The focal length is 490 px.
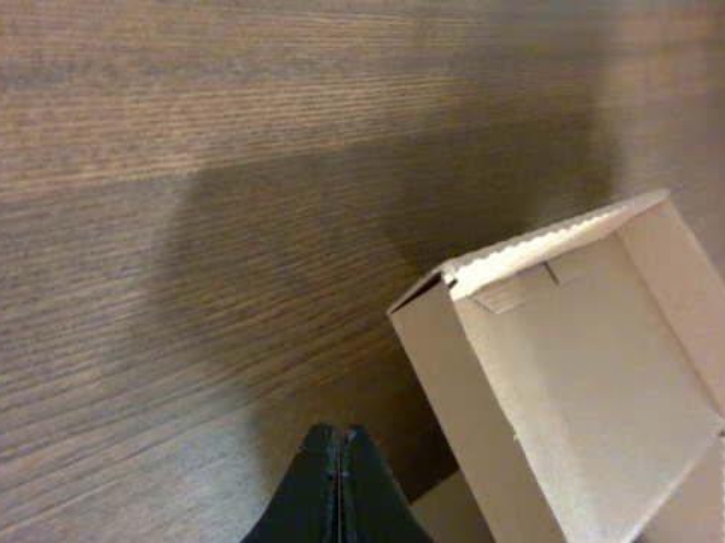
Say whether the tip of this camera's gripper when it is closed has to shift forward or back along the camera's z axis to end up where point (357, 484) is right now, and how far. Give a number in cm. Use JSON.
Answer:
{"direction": "back", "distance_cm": 2.7}

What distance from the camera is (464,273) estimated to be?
0.614 feet

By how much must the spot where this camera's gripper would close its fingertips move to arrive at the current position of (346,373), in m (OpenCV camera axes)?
(-0.004, 0.016, 0.147)

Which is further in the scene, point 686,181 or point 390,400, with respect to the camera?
point 686,181

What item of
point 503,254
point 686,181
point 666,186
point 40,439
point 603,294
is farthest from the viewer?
point 686,181

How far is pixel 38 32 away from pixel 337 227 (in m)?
0.135

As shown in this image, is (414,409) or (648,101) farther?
(648,101)

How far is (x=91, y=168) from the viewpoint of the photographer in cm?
16.5

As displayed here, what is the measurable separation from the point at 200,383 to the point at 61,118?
109 millimetres

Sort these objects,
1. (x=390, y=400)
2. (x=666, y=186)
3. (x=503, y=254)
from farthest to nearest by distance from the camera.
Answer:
(x=666, y=186) > (x=390, y=400) > (x=503, y=254)

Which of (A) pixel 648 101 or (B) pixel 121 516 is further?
(A) pixel 648 101

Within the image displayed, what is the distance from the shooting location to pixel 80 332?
0.166 m

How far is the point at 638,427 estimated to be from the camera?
0.843 ft

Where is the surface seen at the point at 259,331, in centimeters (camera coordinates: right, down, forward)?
(-4.5, 2.6, 21.0)

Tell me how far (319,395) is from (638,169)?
1.205 ft

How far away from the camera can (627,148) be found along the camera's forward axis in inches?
16.71

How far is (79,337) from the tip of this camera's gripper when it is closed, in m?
0.118

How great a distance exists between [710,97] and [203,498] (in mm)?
634

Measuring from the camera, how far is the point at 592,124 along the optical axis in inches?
15.15

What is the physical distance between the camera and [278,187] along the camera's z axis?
213 millimetres

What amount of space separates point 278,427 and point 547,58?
0.298 m

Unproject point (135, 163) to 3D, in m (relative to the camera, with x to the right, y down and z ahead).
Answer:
(-0.082, -0.039, 0.175)

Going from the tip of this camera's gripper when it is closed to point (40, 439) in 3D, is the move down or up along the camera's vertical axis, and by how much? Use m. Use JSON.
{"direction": "down", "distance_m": 0.023}

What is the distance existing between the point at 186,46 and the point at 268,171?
0.056 m

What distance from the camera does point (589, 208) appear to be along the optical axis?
38.8 centimetres

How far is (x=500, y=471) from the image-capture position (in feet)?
0.600

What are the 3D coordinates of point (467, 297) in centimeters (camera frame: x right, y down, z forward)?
(4.8, 1.2, 22.9)
